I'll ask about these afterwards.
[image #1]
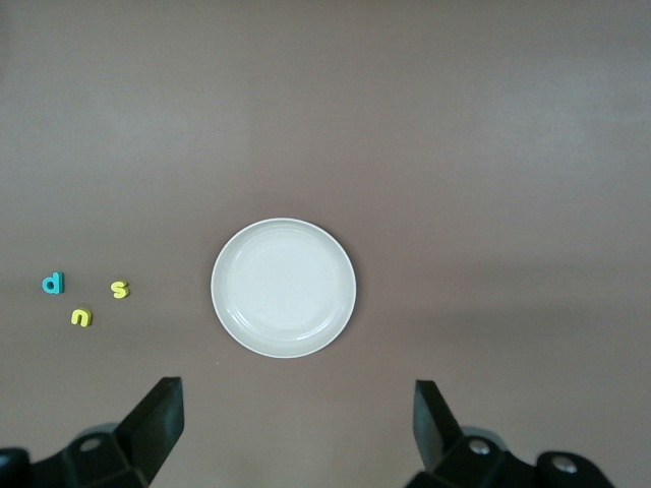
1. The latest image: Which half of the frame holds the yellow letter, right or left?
Left.
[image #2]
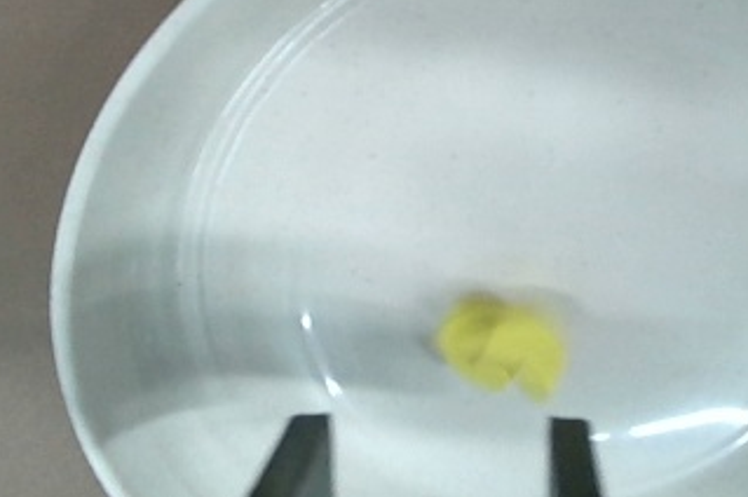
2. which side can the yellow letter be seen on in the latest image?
Right.
